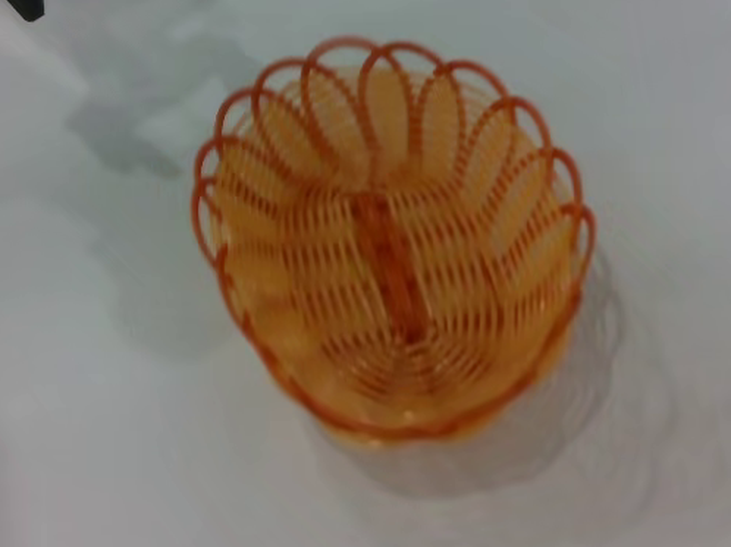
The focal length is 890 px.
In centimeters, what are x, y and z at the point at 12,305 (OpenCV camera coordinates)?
(-15.3, 1.4, 38.4)

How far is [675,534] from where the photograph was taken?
0.997 feet

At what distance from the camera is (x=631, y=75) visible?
0.448 metres

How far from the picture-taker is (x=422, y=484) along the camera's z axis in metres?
0.320

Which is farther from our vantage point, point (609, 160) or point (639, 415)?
point (609, 160)

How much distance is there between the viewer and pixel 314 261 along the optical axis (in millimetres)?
363

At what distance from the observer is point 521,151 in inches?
14.32

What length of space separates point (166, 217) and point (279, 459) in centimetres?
13.8

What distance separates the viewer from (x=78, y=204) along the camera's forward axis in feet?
1.376

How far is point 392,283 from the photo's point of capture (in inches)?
13.80

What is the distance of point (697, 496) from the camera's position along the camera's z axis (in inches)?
12.27

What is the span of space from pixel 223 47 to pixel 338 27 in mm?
63

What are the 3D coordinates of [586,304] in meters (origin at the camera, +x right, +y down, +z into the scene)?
(0.089, 0.012, 0.363)

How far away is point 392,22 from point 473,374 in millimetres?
241

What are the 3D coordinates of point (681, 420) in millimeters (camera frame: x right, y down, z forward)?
(115, 54, 329)

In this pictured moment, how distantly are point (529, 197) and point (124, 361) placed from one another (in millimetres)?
176

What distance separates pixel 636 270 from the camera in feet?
1.227

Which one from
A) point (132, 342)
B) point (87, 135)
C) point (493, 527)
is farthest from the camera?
point (87, 135)

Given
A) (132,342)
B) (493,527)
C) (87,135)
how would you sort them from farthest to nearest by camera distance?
(87,135), (132,342), (493,527)

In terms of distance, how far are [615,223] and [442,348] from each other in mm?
112

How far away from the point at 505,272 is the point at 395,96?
0.321 ft

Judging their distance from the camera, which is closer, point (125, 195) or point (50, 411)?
point (50, 411)
